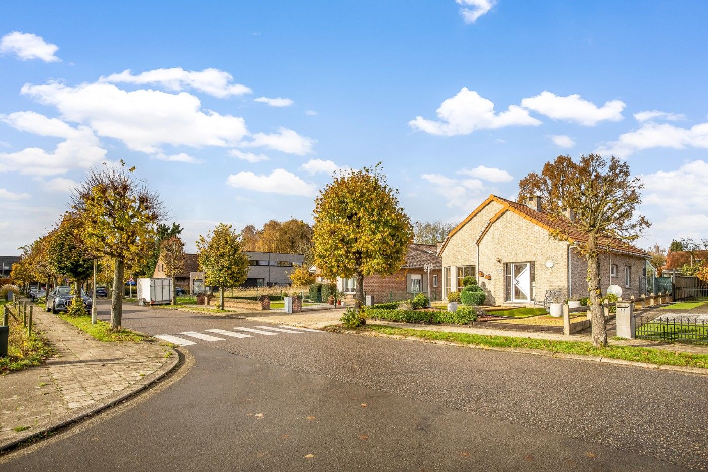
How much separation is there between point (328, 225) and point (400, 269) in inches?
153

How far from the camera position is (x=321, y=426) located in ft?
19.1

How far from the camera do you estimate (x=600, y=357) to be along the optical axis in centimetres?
1059

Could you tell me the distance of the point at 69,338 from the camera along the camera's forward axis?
1523 cm

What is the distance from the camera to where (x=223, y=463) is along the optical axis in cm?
467

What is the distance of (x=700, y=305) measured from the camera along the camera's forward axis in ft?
83.0

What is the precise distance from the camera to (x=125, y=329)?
17.9m

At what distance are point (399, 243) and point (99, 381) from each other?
39.1ft

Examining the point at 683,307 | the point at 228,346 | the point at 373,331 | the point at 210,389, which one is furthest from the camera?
the point at 683,307

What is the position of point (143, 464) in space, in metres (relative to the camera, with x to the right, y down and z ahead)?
(-2.25, 2.44, 4.75)

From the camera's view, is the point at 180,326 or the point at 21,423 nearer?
the point at 21,423

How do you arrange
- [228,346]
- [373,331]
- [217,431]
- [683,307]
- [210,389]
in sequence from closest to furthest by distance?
1. [217,431]
2. [210,389]
3. [228,346]
4. [373,331]
5. [683,307]

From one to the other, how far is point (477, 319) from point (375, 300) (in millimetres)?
16428

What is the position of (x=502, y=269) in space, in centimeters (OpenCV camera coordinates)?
(849, 190, 2530)

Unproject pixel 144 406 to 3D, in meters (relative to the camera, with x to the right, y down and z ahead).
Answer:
(-3.31, 2.70, 7.01)

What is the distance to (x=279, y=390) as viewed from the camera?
7.79 m

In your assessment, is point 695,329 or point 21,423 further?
point 695,329

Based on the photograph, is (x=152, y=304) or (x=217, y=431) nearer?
(x=217, y=431)

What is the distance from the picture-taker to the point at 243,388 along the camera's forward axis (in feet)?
26.4

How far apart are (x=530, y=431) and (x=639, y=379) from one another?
4366 mm

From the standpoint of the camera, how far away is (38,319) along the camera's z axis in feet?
77.5

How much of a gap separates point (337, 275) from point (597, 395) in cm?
1184

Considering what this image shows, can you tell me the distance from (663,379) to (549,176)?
120 ft
